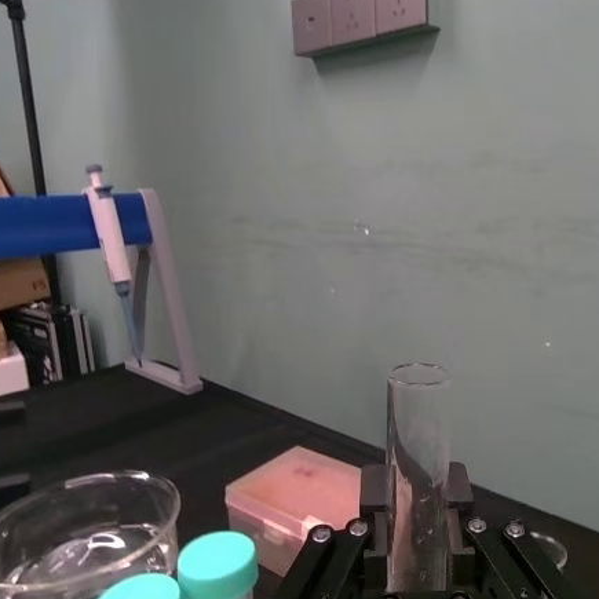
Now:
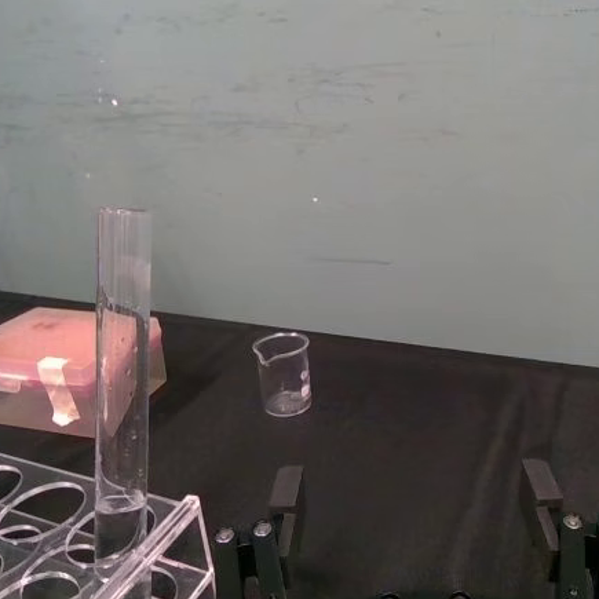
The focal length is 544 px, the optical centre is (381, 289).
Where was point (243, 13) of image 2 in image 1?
[497, 162]
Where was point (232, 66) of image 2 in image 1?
[479, 209]
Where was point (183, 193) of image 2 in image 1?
[415, 319]
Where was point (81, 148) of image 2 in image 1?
[331, 267]
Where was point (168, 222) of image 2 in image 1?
[397, 343]
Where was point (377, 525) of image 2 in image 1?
out of view
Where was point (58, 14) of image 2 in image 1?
[333, 157]
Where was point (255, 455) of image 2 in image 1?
out of view
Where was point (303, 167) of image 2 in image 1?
[540, 310]
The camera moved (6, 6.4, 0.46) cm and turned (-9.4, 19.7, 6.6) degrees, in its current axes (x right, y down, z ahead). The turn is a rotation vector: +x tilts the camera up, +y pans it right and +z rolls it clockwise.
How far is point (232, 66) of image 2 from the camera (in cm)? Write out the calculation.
Match in image 1: (479, 209)
Lens distortion: small
With the camera's turn undone = (479, 209) rotated by (9.4, -19.7, -6.6) degrees = (274, 114)
Parallax in y = 114 − 66 = 48 px
Pixels from centre = 114 − 289 = -175 px
Depth = (focal length × move down − pixels from centre × move ahead) ÷ parallax = (544 × 6.4 − (-175) × 0.46) ÷ 48 = (3481.6 − (-80.5)) ÷ 48 = 3562.1 ÷ 48 = 74.2 cm
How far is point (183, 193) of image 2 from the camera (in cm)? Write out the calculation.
Match in image 1: (415, 319)
Lens distortion: small
With the camera's turn undone = (415, 319) rotated by (9.4, -19.7, -6.6) degrees = (222, 235)
Parallax in y = 235 − 193 = 42 px
Pixels from centre = 235 − 289 = -54 px
Depth = (focal length × move down − pixels from centre × move ahead) ÷ parallax = (544 × 6.4 − (-54) × 0.46) ÷ 42 = (3481.6 − (-24.84)) ÷ 42 = 3506.44 ÷ 42 = 83.5 cm
